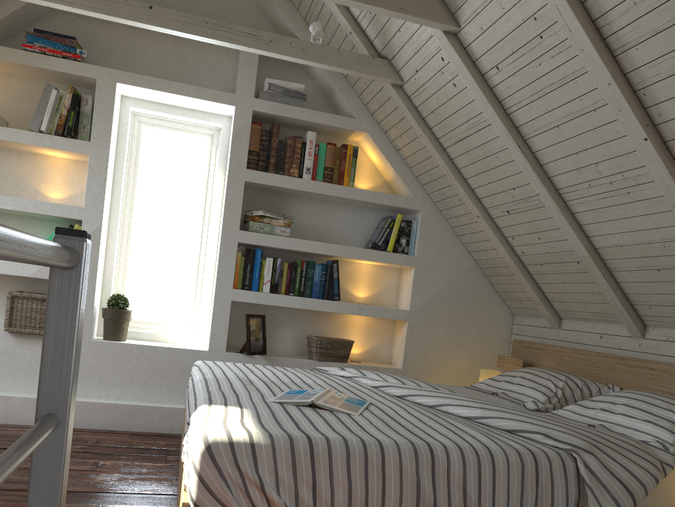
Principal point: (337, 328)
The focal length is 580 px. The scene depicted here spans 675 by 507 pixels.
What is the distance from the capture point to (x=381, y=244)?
11.1ft

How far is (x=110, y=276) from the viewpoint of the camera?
3204 mm

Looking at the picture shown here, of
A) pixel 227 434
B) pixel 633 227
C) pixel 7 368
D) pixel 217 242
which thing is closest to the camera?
pixel 227 434

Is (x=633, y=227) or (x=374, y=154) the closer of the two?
(x=633, y=227)

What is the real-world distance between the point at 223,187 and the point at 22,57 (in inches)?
44.8

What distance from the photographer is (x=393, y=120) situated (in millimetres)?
3125

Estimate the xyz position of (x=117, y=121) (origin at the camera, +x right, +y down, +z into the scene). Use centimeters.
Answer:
(-118, -112, 312)

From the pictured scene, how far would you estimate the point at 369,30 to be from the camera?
2.71 metres

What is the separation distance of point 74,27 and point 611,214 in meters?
2.84

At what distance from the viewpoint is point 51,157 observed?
3.09m

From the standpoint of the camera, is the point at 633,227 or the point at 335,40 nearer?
the point at 633,227

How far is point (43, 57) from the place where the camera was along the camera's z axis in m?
2.87

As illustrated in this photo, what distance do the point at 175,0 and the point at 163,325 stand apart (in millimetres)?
1801

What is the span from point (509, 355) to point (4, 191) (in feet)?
9.85

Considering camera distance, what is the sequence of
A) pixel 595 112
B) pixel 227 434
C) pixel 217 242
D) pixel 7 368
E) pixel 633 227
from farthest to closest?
pixel 217 242, pixel 7 368, pixel 633 227, pixel 595 112, pixel 227 434

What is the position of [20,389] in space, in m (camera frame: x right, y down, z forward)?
(-1.61, 0.31, 2.95)

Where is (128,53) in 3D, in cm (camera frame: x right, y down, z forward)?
(-114, -149, 315)

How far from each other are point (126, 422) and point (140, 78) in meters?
1.77

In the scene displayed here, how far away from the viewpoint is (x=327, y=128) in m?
3.30

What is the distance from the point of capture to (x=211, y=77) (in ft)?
10.7

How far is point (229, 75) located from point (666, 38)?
7.78 feet

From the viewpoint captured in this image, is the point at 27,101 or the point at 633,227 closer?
the point at 633,227

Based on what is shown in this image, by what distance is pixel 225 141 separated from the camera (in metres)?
3.30
